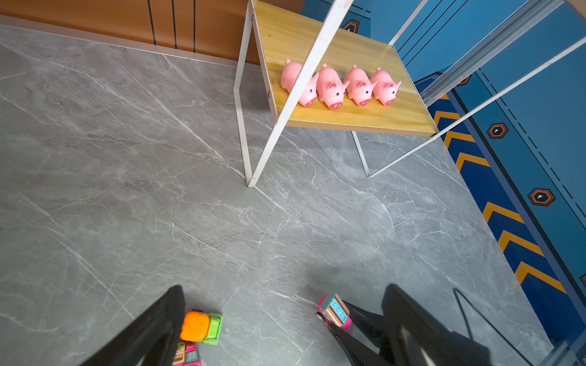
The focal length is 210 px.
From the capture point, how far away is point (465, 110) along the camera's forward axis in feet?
2.222

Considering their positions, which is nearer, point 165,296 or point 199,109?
point 165,296

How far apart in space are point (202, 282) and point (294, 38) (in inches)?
13.26

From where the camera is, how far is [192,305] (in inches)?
10.22

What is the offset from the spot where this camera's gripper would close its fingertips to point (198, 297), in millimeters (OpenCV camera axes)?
(-112, 92, 171)

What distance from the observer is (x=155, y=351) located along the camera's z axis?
0.074 m

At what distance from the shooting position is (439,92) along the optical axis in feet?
2.383

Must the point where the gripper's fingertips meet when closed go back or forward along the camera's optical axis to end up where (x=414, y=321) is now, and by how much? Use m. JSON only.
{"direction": "back", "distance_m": 0.020}

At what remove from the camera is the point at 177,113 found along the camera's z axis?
1.163ft

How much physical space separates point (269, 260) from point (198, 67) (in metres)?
0.371

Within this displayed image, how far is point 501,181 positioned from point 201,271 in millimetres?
828

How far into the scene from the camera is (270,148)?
0.851 feet

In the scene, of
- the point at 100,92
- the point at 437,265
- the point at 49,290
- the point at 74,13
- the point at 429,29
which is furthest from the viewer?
the point at 429,29

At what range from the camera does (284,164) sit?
1.308ft

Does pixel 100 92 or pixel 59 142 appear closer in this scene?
pixel 59 142

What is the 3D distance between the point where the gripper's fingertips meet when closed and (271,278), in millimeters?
232

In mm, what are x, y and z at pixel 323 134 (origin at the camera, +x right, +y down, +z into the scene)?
(87, -95, 472)

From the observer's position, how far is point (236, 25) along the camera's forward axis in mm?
423

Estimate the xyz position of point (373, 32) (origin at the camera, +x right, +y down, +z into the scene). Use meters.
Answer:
(0.218, -0.340, 0.508)

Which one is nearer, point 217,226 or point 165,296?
point 165,296

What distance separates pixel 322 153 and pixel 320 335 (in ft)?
1.003

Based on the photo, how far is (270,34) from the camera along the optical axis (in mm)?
271

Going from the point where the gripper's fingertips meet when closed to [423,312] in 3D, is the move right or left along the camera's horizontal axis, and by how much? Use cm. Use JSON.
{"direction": "right", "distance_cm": 5.1}

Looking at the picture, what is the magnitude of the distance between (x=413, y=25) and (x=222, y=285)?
0.690 meters

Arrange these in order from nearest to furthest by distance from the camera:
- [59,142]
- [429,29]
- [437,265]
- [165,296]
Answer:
[165,296] → [59,142] → [437,265] → [429,29]

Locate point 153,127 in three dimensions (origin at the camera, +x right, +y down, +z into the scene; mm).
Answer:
(-212, -78, 329)

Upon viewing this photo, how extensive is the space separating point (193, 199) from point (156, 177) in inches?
2.31
